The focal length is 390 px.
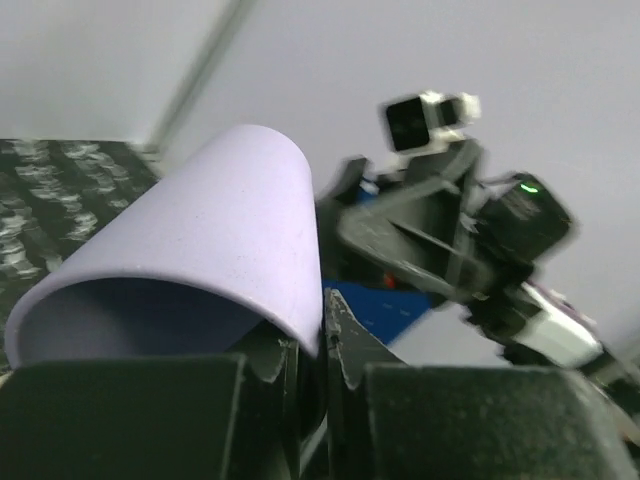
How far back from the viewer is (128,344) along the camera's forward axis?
13.0 cm

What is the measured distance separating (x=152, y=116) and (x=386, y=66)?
55.9 centimetres

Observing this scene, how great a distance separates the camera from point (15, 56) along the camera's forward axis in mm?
590

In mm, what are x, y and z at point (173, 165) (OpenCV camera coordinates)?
(-374, -198, 981)

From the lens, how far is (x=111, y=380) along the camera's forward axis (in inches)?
1.29

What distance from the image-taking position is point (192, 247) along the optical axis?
3.57 inches

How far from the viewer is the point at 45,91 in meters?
0.670

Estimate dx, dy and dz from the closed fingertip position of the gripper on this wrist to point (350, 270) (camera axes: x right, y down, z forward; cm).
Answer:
(2.3, 0.0, 13.2)

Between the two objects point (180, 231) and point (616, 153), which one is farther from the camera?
point (616, 153)

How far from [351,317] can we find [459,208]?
0.155m

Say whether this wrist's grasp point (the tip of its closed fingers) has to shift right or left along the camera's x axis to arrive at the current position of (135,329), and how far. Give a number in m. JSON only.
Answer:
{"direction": "left", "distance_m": 0.062}

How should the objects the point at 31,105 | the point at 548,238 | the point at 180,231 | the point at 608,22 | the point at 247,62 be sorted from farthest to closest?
the point at 247,62 → the point at 31,105 → the point at 608,22 → the point at 548,238 → the point at 180,231

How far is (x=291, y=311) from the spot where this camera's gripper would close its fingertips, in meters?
0.057

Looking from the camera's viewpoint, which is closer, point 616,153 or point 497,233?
point 497,233

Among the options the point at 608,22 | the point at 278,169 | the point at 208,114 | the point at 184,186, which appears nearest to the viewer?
the point at 184,186

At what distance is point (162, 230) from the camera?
9.5 centimetres

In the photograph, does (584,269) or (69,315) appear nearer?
(69,315)

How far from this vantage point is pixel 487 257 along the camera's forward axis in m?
0.322

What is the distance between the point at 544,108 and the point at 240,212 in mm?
740

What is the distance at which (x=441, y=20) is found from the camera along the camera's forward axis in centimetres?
70.3

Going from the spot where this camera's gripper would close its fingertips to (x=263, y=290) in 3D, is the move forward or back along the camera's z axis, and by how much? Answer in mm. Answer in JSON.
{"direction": "back", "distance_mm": 59}

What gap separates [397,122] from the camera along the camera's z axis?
31.0 cm

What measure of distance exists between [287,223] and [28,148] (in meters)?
0.782

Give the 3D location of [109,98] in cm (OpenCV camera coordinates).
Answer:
(-43.2, -29.6, 78.6)

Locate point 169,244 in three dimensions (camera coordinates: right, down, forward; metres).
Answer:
(-0.035, 0.000, 0.090)

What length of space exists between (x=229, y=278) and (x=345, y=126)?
0.766 metres

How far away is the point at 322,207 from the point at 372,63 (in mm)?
597
